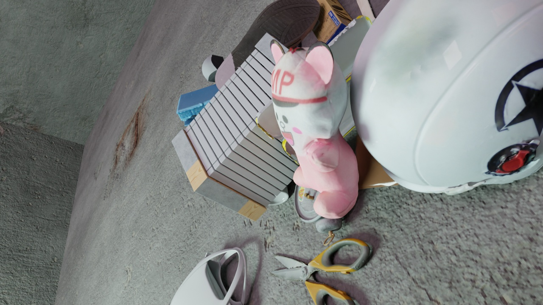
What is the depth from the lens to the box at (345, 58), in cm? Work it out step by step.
Opposite edges: (260, 129), (371, 20)
Physical size parallel to the image plane ≈ 22.2 cm
Size in the image = √((371 - 260)² + (129 - 20)²) = 156 px
Focal length ≈ 390 px
Depth = focal length × physical size / size in the image = 390 × 22.2 / 156 = 55.5 cm
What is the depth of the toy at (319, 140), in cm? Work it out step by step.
Opposite edges: (306, 47), (325, 218)
Physical size parallel to the image plane ≈ 20.8 cm
Size in the image = √((325 - 306)² + (218 - 47)²) = 172 px
Depth = focal length × physical size / size in the image = 390 × 20.8 / 172 = 47.2 cm
